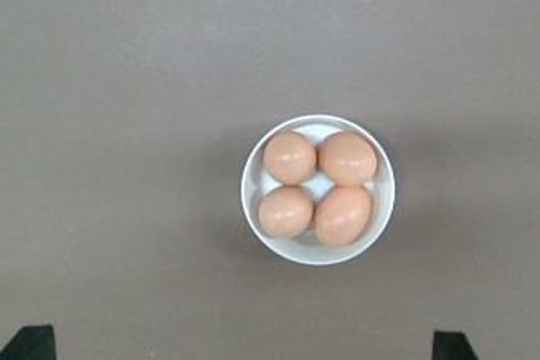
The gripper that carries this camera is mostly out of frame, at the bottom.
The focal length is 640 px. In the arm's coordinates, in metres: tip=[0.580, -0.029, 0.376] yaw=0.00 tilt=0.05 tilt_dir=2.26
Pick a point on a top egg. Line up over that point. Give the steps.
Top egg: pixel (289, 157)
Going straight down, the gripper lands at: (286, 156)
Offset right in the picture ≈ 0.002 m
Offset up in the picture ≈ -0.001 m
Picture right, in the arm's axes = (cos(yaw), sin(yaw)) = (cos(0.00), sin(0.00)) = (1.000, 0.000)
Picture up, in the arm's axes = (-sin(yaw), cos(yaw)) = (0.000, 1.000)
Move = offset right × picture right + offset up × picture up = 0.002 × (1.000, 0.000) + (-0.001) × (0.000, 1.000) = (0.002, -0.001) m
Goal = tip + move = (0.580, -0.029) + (0.002, -0.001) = (0.582, -0.030) m
Length of the move = √(0.002² + (-0.001)²) = 0.002 m
Lined up before moving (within 0.02 m)? 0.002 < 0.02, so yes
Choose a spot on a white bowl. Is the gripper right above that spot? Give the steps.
White bowl: pixel (307, 250)
Going straight down, the gripper lands at: (286, 156)
Offset right in the picture ≈ 0.016 m
Offset up in the picture ≈ -0.077 m
Picture right, in the arm's axes = (cos(yaw), sin(yaw)) = (cos(0.00), sin(0.00)) = (1.000, 0.000)
Picture up, in the arm's axes = (-sin(yaw), cos(yaw)) = (0.000, 1.000)
Move = offset right × picture right + offset up × picture up = 0.016 × (1.000, 0.000) + (-0.077) × (0.000, 1.000) = (0.016, -0.077) m
Goal = tip + move = (0.580, -0.029) + (0.016, -0.077) = (0.596, -0.106) m
Length of the move = √(0.016² + (-0.077)²) = 0.079 m
Lined up (within 0.02 m)? 0.079 ≥ 0.02, so no
